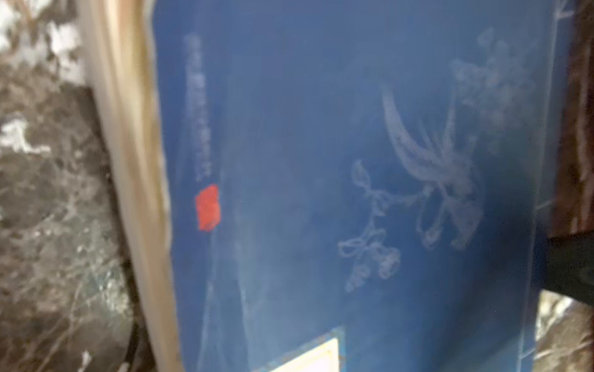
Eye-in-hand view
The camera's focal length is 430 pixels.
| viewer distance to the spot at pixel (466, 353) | 147 mm |
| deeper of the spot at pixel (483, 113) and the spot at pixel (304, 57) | The spot at pixel (483, 113) |
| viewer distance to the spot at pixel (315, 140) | 98 mm |
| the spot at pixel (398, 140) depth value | 114 mm |
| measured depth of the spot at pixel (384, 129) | 110 mm |
